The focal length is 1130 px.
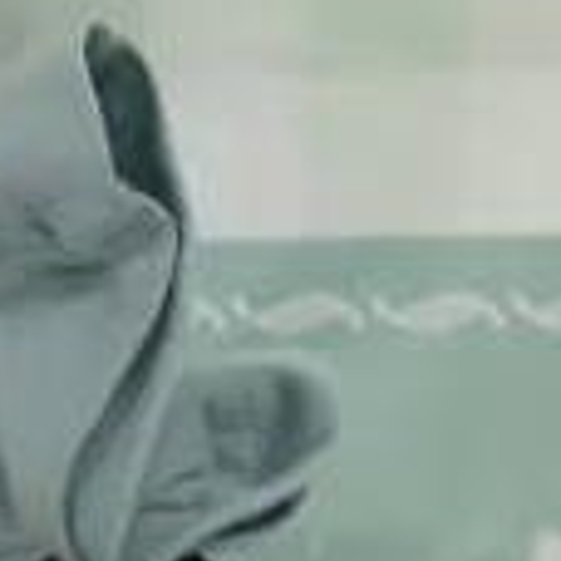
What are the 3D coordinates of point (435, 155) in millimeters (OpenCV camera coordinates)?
(40, -33, 310)

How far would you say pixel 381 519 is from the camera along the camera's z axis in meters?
0.318

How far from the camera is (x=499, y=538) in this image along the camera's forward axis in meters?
0.318

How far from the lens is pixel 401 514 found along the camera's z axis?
318 mm

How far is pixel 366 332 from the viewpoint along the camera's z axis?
1.025 feet

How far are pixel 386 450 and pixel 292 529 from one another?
0.115 feet

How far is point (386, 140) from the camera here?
12.15 inches

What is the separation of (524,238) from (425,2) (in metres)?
0.067

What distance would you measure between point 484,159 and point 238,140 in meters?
0.065

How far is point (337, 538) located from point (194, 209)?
10.0 centimetres

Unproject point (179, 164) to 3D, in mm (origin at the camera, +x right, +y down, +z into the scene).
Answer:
(-27, -31, 304)

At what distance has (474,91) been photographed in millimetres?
309

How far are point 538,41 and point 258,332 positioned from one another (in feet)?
0.342

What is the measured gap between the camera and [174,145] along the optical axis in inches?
12.01

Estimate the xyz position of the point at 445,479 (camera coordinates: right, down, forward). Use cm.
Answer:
(4.5, 5.5, 31.6)

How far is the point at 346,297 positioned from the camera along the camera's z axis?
1.022 ft

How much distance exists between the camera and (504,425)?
0.315 metres
